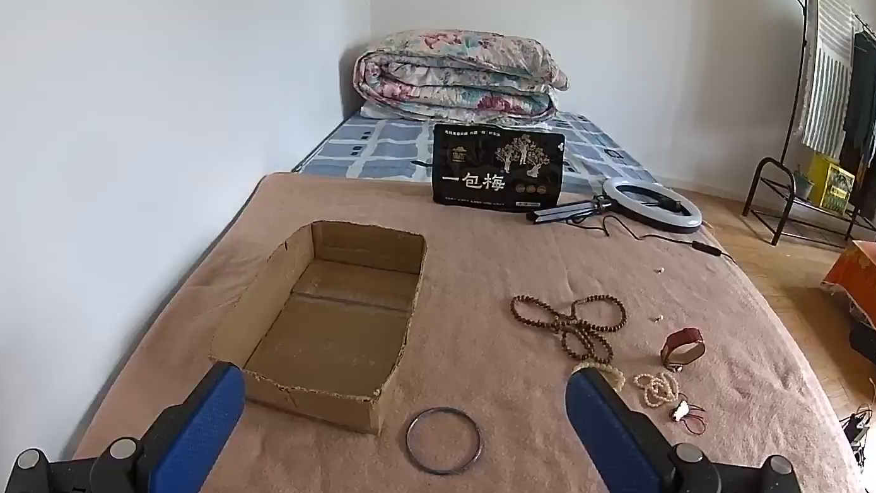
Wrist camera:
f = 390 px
1. Test: the black snack bag at (482, 165) width greater than 11 centimeters? (yes/no)
yes
2. camera to the floral quilt at (464, 76) distance pls
121.6 centimeters
